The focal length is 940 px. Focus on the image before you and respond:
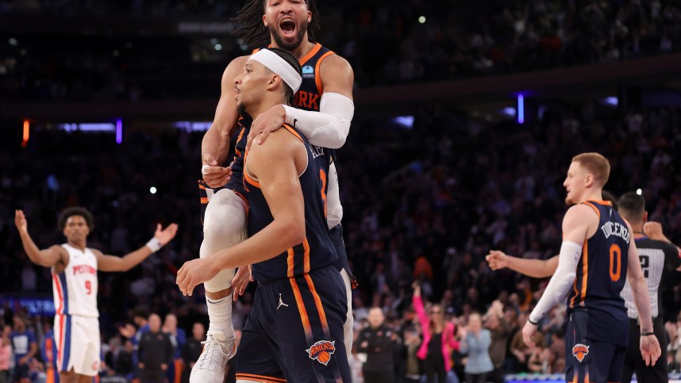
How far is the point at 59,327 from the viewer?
9719 mm

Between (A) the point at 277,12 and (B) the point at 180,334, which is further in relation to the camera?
(B) the point at 180,334

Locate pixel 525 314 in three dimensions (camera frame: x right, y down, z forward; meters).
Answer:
(2.97, 1.98, 15.14)

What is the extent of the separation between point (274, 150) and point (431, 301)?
15.2m

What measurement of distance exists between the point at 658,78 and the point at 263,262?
18604mm

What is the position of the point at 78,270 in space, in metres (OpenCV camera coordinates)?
(-2.73, 0.82, 9.82)

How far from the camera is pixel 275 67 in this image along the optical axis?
4598 mm

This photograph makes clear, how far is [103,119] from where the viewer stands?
95.0 feet

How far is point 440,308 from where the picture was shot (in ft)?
50.9

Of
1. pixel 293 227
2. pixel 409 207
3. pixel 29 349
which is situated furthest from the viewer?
pixel 409 207

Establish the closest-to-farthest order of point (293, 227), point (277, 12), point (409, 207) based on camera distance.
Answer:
point (293, 227)
point (277, 12)
point (409, 207)

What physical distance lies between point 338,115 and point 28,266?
20104 millimetres

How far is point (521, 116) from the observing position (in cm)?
2464

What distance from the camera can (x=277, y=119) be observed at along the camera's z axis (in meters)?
4.39

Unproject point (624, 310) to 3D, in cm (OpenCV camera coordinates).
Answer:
(201, 84, 666)

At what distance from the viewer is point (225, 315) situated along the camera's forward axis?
496cm

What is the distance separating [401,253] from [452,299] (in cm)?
258

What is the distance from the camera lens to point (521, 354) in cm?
1480

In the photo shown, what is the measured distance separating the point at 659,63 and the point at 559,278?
15410mm

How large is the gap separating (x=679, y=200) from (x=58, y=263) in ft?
40.0

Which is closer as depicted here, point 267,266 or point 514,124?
point 267,266

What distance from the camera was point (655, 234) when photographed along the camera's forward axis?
8141mm

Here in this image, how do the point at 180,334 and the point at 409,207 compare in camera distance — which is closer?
the point at 180,334
